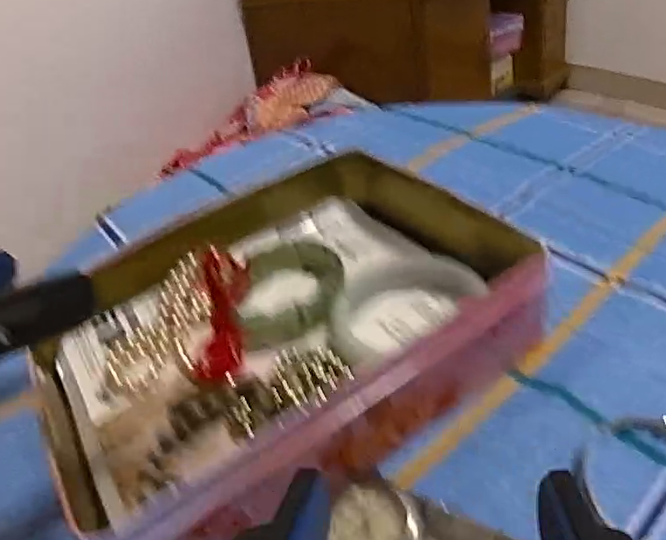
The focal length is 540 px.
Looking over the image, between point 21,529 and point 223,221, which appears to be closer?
point 21,529

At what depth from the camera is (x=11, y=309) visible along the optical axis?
134mm

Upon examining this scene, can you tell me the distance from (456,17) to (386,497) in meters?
1.24

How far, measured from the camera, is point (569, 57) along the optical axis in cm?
199.7

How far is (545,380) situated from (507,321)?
33mm

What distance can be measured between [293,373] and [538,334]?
4.10 inches

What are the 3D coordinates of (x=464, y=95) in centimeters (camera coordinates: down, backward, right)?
(-46.2, -132.6, 32.5)

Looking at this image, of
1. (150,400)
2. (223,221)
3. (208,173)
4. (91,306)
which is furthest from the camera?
(208,173)

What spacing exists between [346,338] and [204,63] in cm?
130.8

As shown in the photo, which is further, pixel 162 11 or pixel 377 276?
pixel 162 11

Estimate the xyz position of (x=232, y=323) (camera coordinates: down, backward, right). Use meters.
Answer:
(0.023, -0.234, -0.045)

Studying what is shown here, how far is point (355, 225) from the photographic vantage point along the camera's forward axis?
0.31 metres

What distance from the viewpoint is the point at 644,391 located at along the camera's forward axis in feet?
0.60

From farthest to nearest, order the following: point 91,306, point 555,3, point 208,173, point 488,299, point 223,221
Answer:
point 555,3, point 208,173, point 223,221, point 488,299, point 91,306

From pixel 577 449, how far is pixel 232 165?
1.018 feet

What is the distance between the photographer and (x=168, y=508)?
0.14 meters

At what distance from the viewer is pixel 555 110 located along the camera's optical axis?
396 millimetres

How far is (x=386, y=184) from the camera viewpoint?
28.6 centimetres

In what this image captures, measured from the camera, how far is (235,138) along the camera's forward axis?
126.0cm

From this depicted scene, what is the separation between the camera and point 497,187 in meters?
0.31

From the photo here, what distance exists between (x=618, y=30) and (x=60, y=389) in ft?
7.34

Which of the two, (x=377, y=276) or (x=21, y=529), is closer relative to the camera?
(x=21, y=529)

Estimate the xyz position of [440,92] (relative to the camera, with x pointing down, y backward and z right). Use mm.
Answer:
(-433, -1233, 242)
